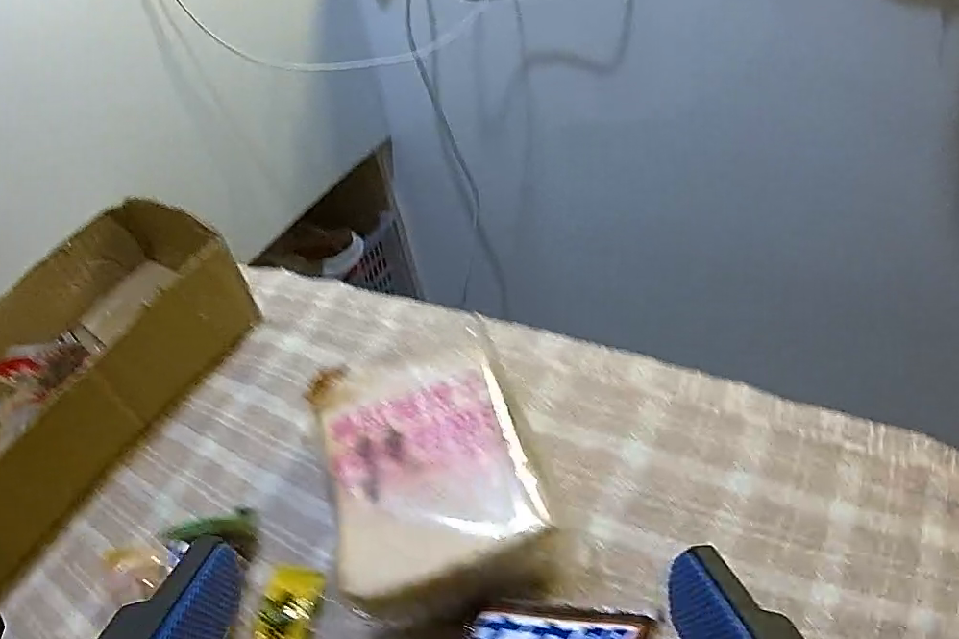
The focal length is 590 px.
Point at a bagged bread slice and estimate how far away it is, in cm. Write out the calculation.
Location: (436, 479)
Edge pixels: (335, 503), (534, 463)
Apparent span = √((534 − 335)² + (503 − 463)²) = 203 px
Physical span ≈ 7.5 cm
Distance from the camera = focal length × physical span / apparent span = 590 × 7.5 / 203 = 21.8 cm
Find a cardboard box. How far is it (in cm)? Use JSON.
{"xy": [25, 489], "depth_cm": 24.6}
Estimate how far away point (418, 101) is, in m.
0.70
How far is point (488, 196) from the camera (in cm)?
76.1
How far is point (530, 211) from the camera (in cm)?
74.5
